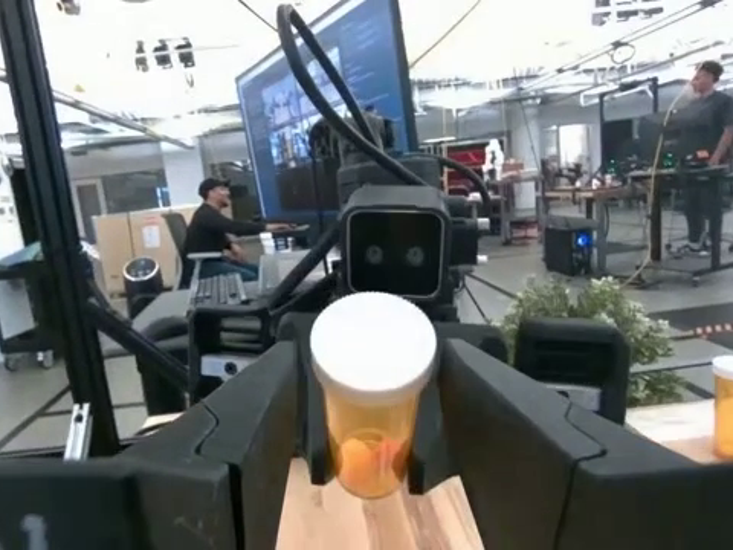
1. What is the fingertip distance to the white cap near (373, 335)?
Approximately 0.7 centimeters
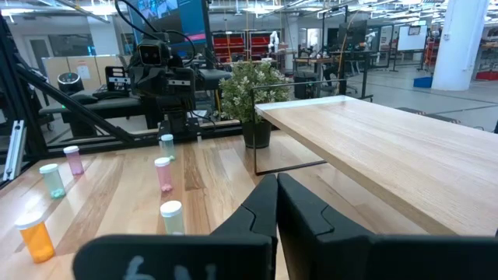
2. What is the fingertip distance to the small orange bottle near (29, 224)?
Approximately 36.8 centimeters
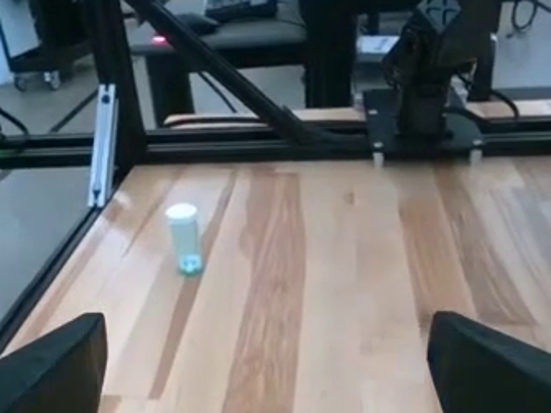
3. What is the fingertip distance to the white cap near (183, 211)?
Approximately 35.5 centimeters
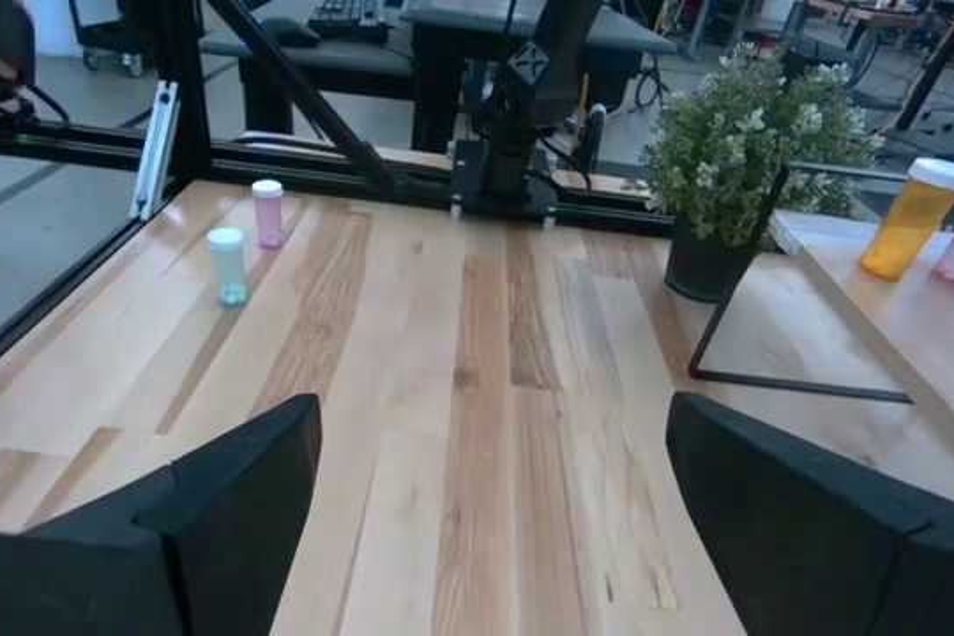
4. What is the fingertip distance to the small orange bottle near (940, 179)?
Approximately 31.1 centimeters
